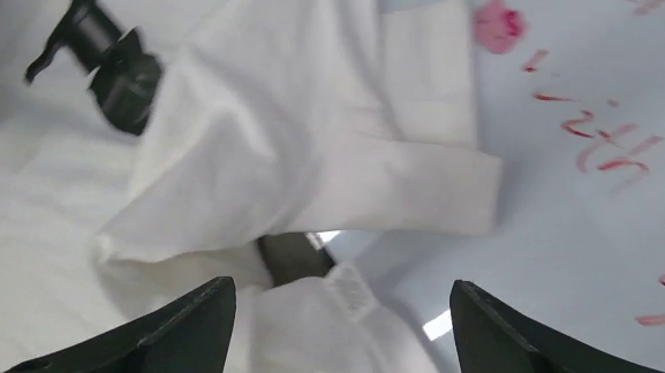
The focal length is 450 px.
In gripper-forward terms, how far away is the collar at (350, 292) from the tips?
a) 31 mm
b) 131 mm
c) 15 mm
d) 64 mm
d)

